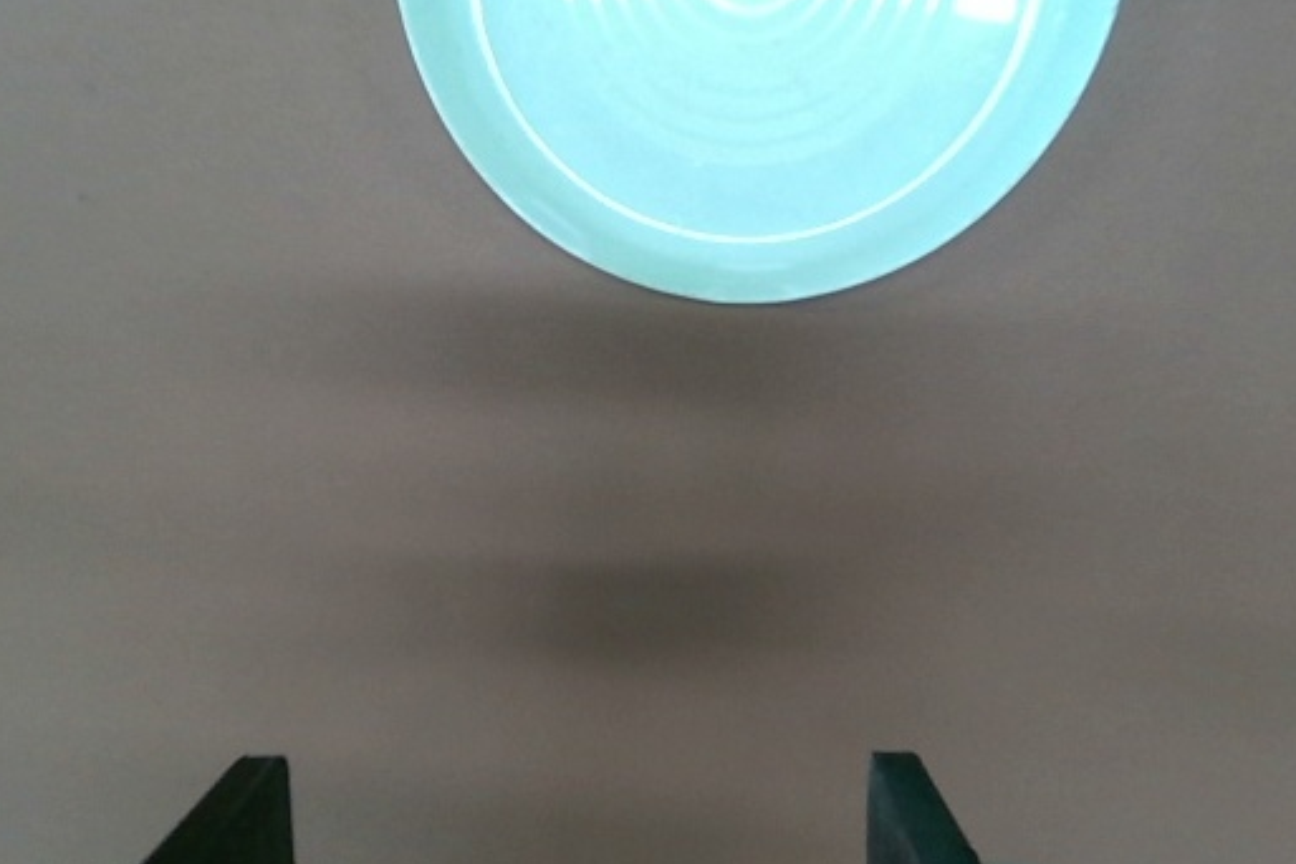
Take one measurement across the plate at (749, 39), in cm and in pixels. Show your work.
Actual size ≈ 18.1 cm
Edge pixels: (413, 45), (1102, 45)
Size in pixels = 1102 - 413 = 689 px
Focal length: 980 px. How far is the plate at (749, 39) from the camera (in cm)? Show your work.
Distance from the camera = focal length · actual size / size in pixels = 980 · 18.1 / 689 = 25.7 cm
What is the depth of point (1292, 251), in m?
0.27
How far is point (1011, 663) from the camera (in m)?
0.30
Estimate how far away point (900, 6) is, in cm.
26.0
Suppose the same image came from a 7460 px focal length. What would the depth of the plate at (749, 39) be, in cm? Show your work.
Distance from the camera = focal length · actual size / size in pixels = 7460 · 18.1 / 689 = 196.0 cm
